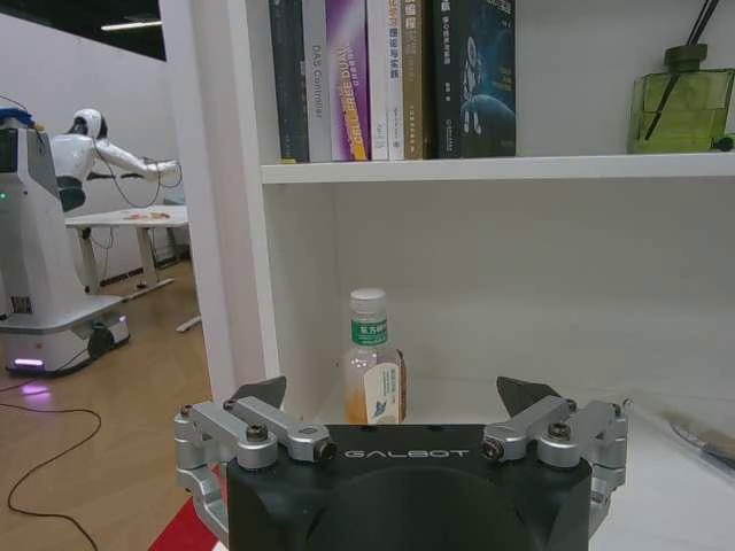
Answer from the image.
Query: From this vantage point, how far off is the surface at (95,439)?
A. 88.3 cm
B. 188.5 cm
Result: B. 188.5 cm
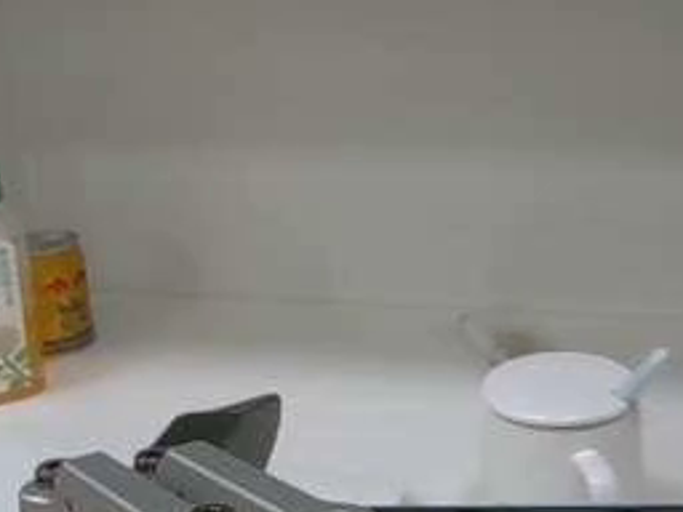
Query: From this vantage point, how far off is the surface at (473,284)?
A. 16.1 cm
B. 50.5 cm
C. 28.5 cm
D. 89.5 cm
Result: D. 89.5 cm
